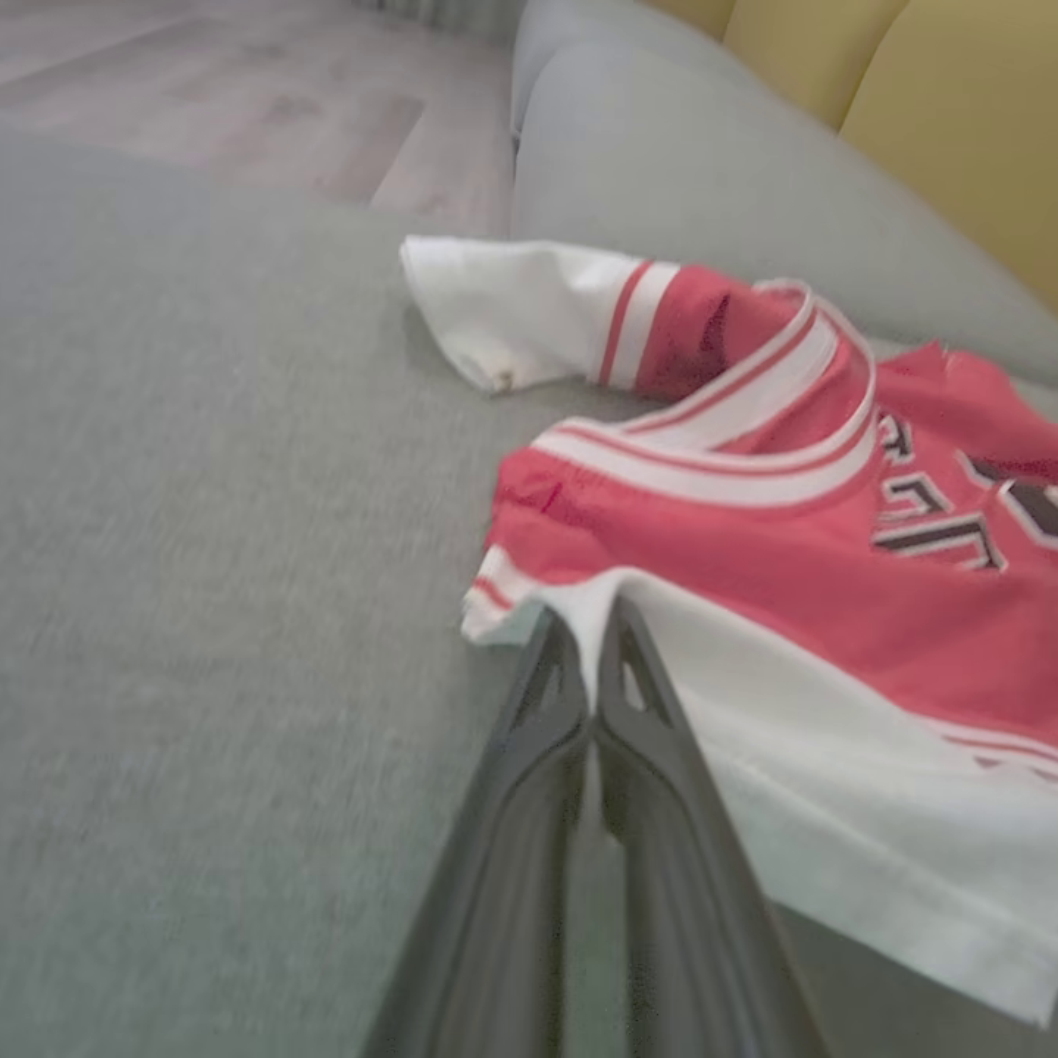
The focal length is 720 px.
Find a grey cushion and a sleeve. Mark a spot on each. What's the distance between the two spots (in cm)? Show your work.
Grey cushion: at (675, 166), depth ≈ 69.3 cm
Sleeve: at (544, 310), depth ≈ 24.0 cm
Difference across the image ≈ 31.6 cm
Depth difference = 69.3 - 24.0 = 45.3 cm
Total distance = sqrt(difference across the image^2 + depth difference^2) = sqrt(31.6^2 + 45.3^2) = 55.2 cm
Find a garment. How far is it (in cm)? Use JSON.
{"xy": [1001, 648], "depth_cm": 19.5}
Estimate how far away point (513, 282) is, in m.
0.236
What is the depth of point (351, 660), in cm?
16.1
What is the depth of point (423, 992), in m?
0.054
